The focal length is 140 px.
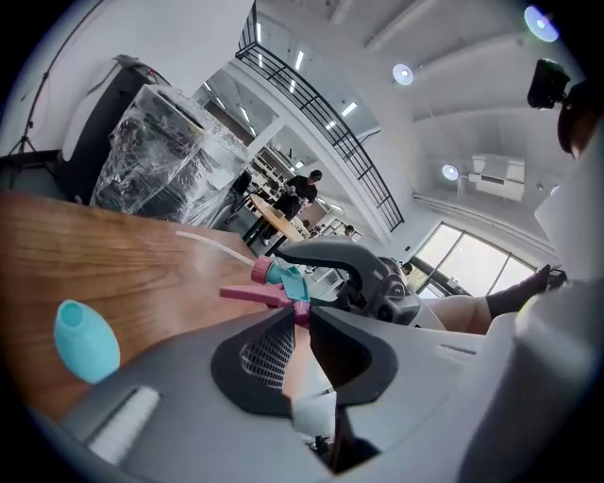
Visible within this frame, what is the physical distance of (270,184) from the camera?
3.513 meters

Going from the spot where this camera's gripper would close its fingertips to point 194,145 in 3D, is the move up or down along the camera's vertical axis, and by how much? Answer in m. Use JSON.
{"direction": "up", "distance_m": 0.327}

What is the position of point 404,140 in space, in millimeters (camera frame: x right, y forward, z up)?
(3132, 3271, 2979)

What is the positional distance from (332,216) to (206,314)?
5.492 metres

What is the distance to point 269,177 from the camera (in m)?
3.506

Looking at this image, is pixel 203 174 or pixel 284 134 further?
pixel 284 134

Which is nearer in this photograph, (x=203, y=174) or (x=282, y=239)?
(x=203, y=174)

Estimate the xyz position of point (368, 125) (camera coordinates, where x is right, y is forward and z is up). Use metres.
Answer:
(1.934, 3.267, 3.233)

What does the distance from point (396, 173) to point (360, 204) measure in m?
1.752

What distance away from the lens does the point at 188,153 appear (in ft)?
1.041

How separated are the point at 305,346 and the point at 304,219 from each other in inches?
206.78

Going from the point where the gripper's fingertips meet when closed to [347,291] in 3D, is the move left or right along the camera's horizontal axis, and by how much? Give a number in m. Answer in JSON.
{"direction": "right", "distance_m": 0.038}

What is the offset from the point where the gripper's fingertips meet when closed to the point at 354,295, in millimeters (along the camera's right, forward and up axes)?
(44, 19, -3)

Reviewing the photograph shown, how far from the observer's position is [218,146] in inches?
15.58

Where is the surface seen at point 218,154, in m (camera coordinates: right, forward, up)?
(-0.292, 0.419, 0.294)

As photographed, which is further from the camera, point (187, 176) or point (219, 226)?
point (219, 226)

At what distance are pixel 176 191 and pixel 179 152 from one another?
16.3 cm

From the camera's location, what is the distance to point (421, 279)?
325.2cm

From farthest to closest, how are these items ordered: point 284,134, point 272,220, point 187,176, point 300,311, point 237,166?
point 284,134
point 272,220
point 237,166
point 187,176
point 300,311

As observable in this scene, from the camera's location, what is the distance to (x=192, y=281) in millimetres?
287

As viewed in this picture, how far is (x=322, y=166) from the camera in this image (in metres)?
3.552

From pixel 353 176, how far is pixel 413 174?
2.441 m

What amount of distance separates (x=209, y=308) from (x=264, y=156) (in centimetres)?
419.1

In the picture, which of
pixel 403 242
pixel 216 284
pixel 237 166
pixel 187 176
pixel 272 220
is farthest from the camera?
pixel 403 242

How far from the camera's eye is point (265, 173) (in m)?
3.489

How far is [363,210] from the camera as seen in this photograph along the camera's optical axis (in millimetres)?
3974

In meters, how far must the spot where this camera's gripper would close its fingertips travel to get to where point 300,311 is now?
0.012
